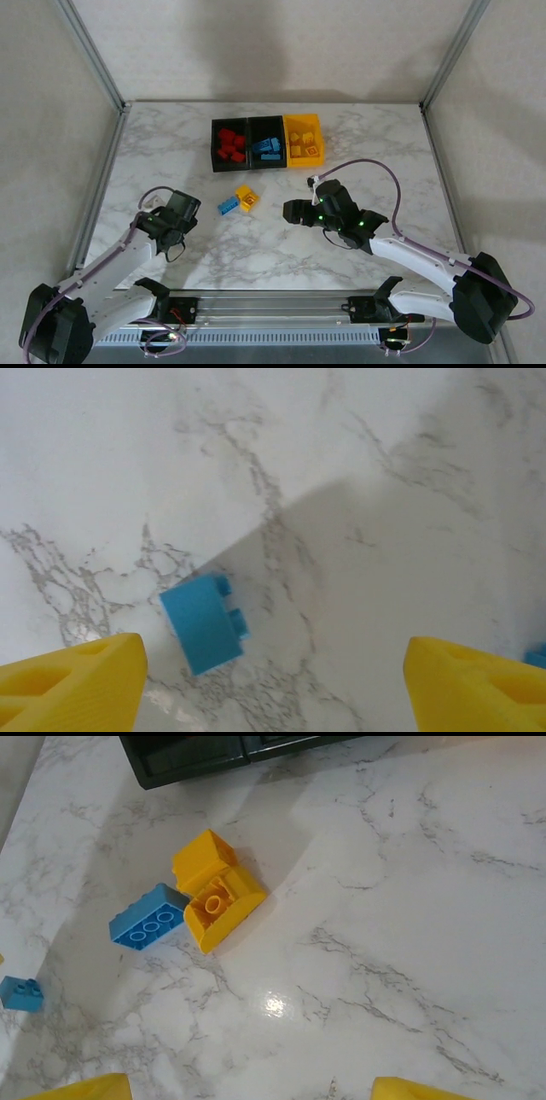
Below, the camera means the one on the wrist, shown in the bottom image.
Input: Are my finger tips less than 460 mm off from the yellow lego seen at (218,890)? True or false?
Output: true
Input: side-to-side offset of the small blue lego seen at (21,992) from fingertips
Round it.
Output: Roughly 23 cm left.
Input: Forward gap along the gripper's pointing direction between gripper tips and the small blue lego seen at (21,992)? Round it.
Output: Roughly 25 cm ahead of the tips.
